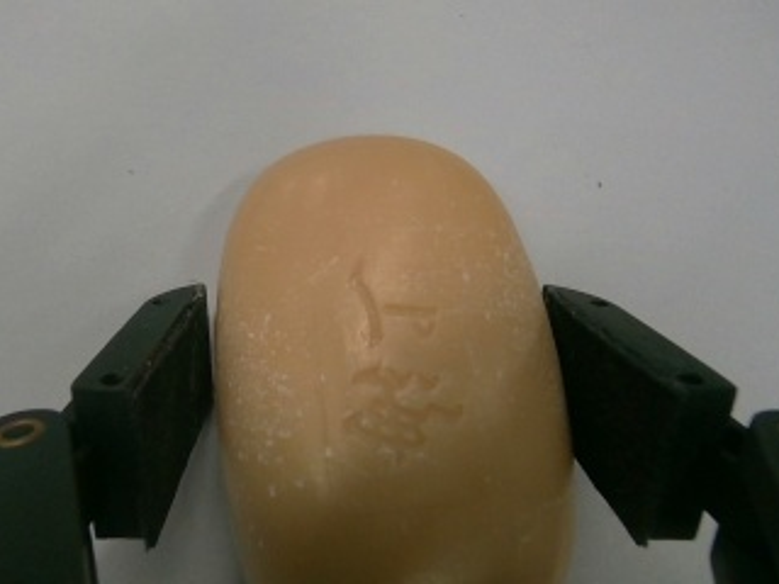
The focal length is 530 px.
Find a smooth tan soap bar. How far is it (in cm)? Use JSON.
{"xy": [393, 419], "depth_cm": 6.7}
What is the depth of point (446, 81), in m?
0.129
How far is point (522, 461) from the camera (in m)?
0.069
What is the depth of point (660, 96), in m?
0.129
